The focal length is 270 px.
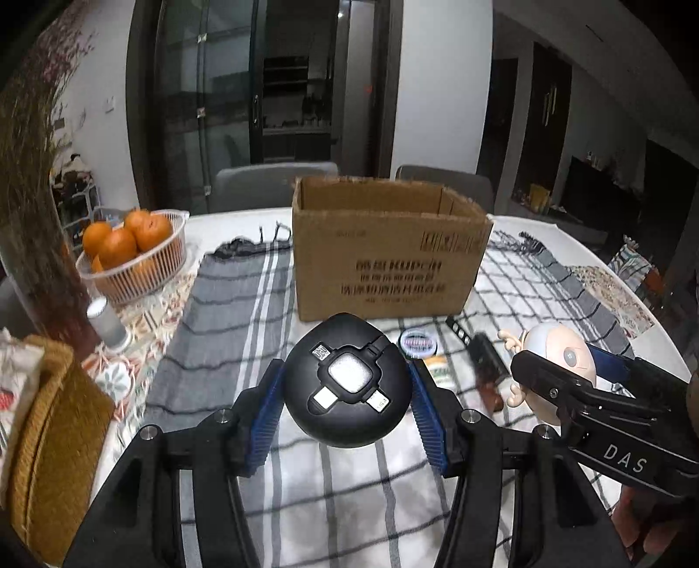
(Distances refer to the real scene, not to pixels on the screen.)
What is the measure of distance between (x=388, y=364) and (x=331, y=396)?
0.026 m

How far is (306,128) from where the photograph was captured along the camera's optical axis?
2782 millimetres

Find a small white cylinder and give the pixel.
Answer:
(107, 323)

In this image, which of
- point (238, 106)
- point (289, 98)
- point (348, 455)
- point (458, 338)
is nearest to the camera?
point (348, 455)

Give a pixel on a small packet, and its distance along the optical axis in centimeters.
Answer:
(441, 369), 24.8 centimeters

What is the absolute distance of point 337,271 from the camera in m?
0.292

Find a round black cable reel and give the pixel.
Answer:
(347, 385)

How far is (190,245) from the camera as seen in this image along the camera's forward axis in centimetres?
50.6

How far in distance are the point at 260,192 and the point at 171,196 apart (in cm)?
120.7

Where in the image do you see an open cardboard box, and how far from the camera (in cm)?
(387,249), 27.9 cm

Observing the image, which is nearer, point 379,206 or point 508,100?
point 379,206

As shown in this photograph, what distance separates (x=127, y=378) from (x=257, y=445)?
30.9 cm

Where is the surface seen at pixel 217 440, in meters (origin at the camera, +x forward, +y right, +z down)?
(0.063, -0.037, 0.041)

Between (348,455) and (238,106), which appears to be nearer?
(348,455)

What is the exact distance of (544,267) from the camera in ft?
1.682

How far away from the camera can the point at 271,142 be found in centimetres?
278.4

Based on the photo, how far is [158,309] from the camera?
34.7 centimetres

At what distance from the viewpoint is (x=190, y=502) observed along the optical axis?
6.09 inches

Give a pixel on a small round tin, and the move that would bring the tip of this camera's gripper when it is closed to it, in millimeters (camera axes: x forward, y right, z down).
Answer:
(418, 344), offset (170, 84, 20)

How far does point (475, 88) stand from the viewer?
43.01 inches

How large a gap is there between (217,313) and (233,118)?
4.549 ft

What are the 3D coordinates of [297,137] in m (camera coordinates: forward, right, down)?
(2.804, -0.595, -1.928)
